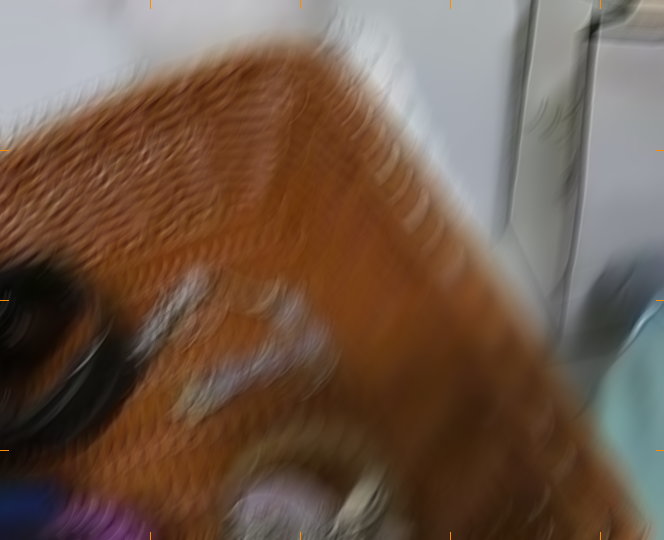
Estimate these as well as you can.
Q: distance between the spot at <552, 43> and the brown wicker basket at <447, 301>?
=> 289 millimetres
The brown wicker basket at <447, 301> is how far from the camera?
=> 128 millimetres
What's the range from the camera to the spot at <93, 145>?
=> 222 millimetres
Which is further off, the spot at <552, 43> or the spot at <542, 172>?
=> the spot at <542, 172>
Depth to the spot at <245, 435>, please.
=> 160 millimetres
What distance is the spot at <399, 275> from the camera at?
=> 152 millimetres
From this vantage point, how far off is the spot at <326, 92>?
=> 195 millimetres
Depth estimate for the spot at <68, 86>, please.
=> 355 millimetres
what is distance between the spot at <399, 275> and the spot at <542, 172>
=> 310 millimetres
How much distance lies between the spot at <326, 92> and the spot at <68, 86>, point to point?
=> 245 millimetres
